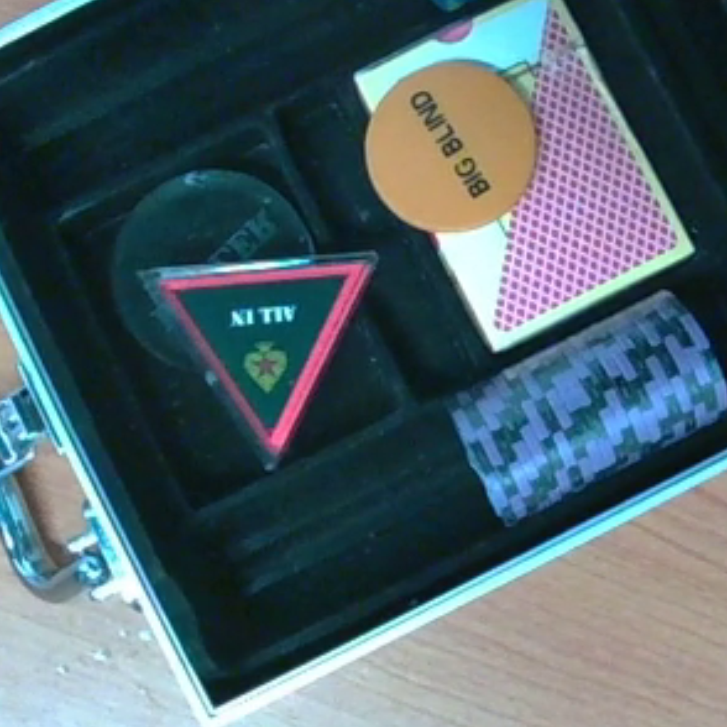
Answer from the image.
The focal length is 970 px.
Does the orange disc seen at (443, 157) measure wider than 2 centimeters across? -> Yes
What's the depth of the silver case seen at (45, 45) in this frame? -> About 28.2 centimeters.
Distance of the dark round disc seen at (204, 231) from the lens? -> Roughly 29.2 centimeters.
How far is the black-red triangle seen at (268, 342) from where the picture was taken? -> About 28.3 centimeters.
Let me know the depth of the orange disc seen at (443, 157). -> Close to 27.4 centimeters.
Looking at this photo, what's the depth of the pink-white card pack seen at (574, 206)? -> The camera is 27.6 centimeters from the pink-white card pack seen at (574, 206).
